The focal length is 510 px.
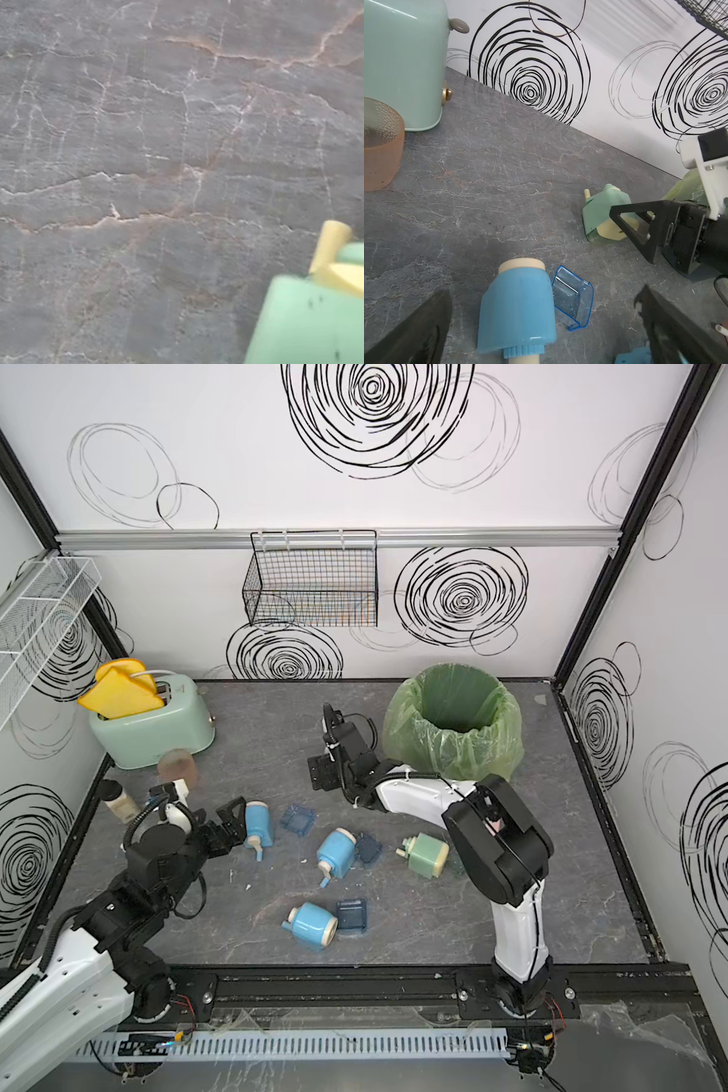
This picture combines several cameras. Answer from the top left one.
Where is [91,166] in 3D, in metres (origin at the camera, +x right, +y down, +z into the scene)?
(-0.040, -0.006, 0.246)

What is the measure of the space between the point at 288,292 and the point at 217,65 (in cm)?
15.9

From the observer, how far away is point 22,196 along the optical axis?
248mm

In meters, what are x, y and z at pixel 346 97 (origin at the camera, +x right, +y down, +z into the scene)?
(0.077, -0.036, 0.226)

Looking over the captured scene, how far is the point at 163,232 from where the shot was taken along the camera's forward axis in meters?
0.22

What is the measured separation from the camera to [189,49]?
262 mm

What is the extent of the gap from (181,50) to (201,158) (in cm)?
6.1

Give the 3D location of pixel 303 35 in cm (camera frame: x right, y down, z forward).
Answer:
(6.1, -6.7, 24.8)

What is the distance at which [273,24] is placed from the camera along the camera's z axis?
0.836 feet

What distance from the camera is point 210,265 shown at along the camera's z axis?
208 millimetres

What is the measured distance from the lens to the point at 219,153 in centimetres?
23.1

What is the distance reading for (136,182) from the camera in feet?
0.77

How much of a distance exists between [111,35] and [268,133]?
4.12 inches

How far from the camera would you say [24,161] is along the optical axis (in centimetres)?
25.7

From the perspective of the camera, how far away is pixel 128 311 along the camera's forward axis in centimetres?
20.9
